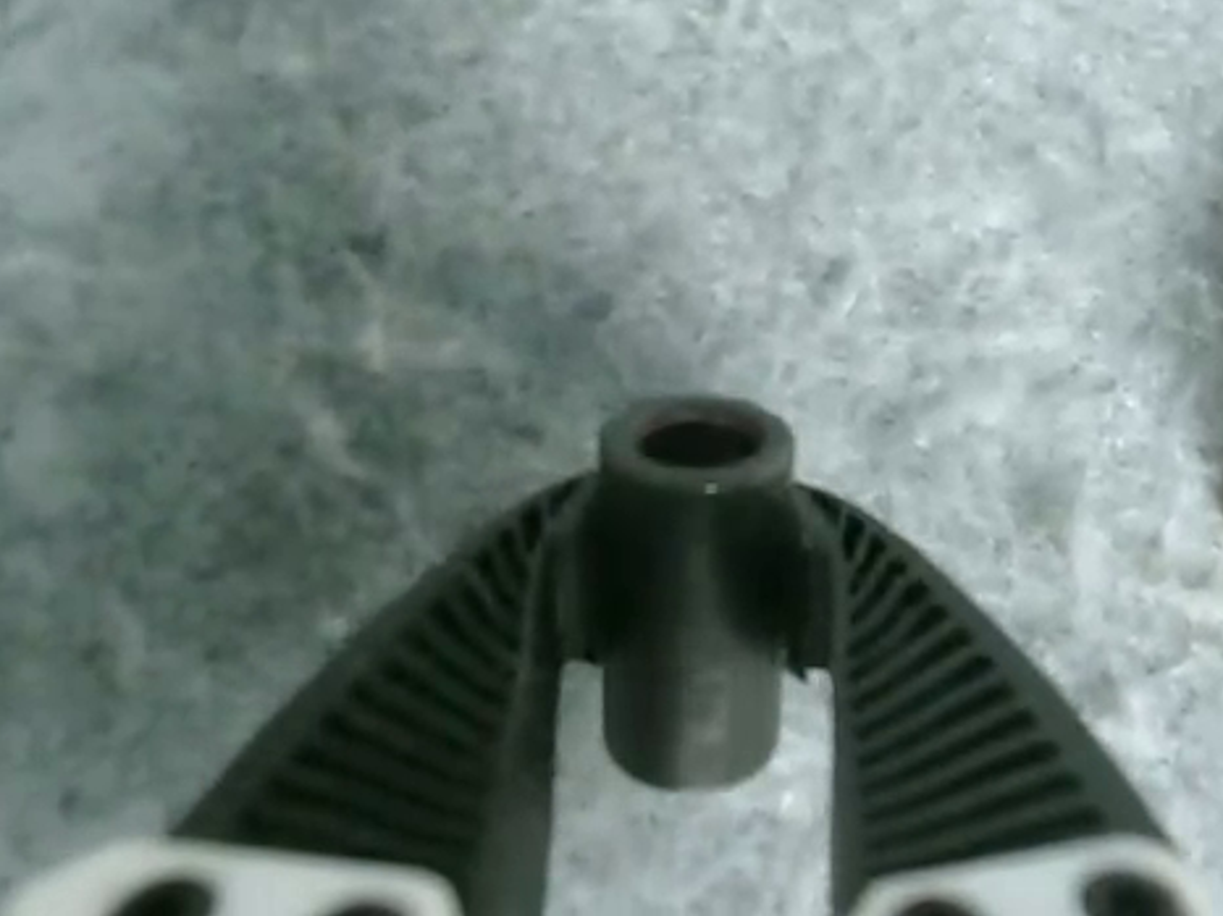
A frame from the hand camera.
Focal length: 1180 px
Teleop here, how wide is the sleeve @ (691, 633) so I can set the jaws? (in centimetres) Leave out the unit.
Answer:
2.5
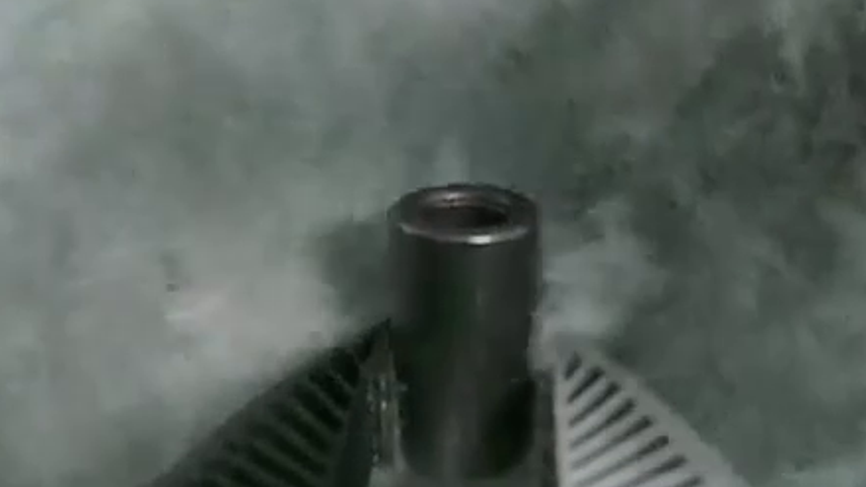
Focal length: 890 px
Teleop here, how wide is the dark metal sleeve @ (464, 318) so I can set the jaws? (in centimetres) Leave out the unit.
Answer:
1.8
